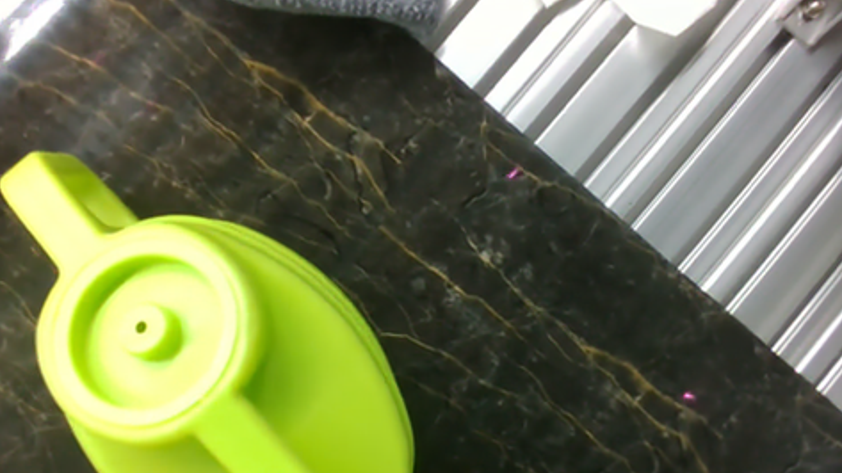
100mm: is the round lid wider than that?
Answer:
no
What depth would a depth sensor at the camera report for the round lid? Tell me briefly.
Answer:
291mm, roughly.
